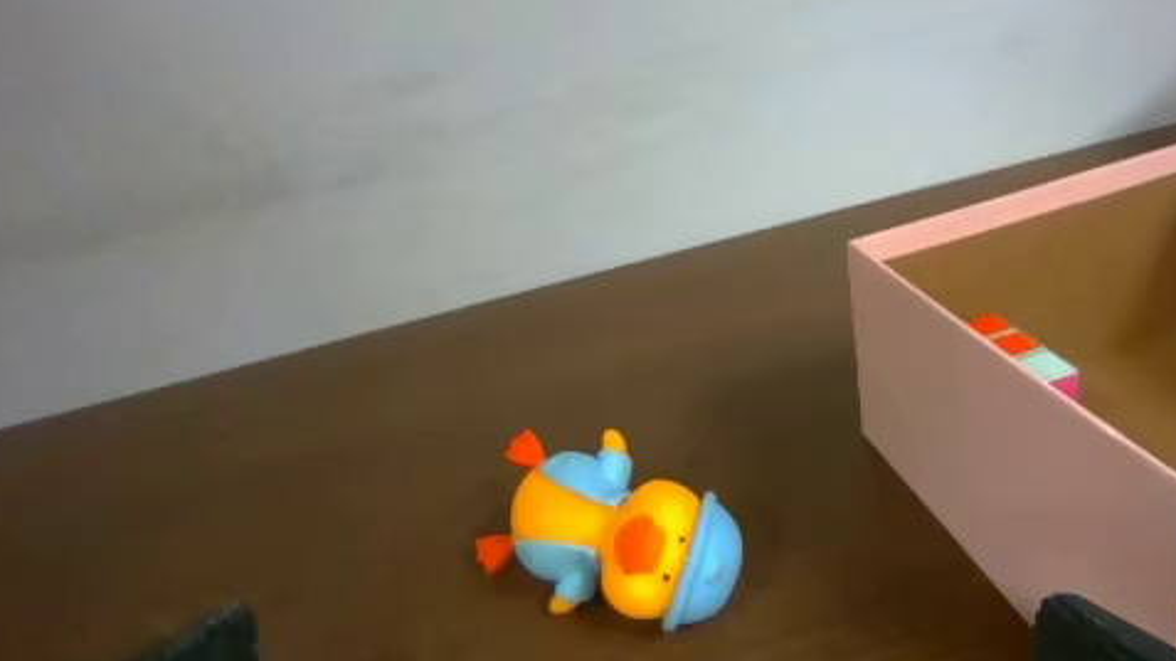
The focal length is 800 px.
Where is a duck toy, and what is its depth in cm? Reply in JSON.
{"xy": [639, 543], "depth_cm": 29.1}
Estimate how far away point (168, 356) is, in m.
0.594
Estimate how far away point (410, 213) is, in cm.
57.9
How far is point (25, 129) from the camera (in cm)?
50.9
